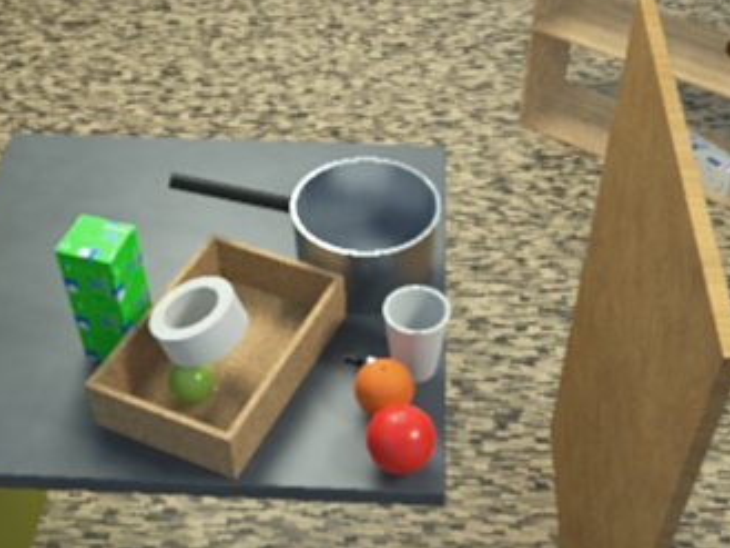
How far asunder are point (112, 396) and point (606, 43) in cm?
188.3

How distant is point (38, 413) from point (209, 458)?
244mm

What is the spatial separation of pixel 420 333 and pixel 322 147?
538 millimetres

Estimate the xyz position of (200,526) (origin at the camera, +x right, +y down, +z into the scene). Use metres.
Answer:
(-0.323, 0.496, 2.047)

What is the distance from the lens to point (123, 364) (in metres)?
1.32

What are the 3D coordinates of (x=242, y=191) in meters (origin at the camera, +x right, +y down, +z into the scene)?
(-0.165, -0.110, 1.441)

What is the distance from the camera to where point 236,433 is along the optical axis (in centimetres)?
121.1

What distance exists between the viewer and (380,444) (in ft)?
3.98

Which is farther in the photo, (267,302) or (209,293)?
(267,302)

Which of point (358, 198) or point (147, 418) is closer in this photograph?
point (147, 418)

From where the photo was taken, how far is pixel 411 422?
1.22 metres

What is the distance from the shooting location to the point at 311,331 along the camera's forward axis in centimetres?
134.4

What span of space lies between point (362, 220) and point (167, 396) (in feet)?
1.37

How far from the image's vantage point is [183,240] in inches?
61.42

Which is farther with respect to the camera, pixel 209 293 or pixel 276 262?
pixel 276 262

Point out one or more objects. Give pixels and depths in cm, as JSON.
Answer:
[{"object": "cup", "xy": [416, 316], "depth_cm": 136.2}, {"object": "pot", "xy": [356, 222], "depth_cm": 158.1}, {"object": "box", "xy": [103, 282], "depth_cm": 127.6}]

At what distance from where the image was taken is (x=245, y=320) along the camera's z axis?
4.298 feet

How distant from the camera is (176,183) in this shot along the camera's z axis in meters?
1.44
